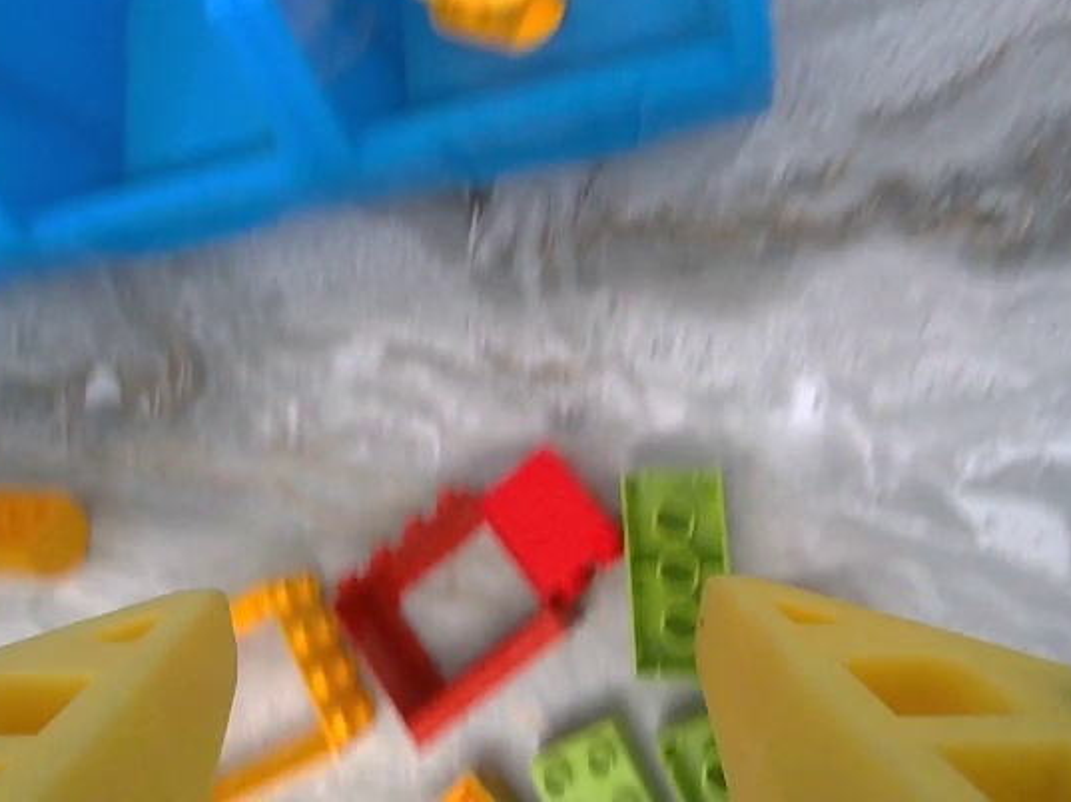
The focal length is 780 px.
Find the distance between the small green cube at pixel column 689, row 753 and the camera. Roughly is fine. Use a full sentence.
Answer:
The small green cube at pixel column 689, row 753 appears at a camera distance of 24 cm.
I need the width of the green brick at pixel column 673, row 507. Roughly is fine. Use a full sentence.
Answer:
The span of the green brick at pixel column 673, row 507 from edge to edge is 3 cm.
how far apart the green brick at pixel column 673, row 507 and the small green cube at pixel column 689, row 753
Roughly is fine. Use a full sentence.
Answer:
Between the green brick at pixel column 673, row 507 and the small green cube at pixel column 689, row 753, the distance is 7 cm.
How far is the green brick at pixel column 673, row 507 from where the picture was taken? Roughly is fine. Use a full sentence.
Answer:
The camera sees the green brick at pixel column 673, row 507 at a depth of 25 cm.
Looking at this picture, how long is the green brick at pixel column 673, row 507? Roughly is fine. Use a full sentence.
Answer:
The longest side of the green brick at pixel column 673, row 507 is approximately 6 cm.
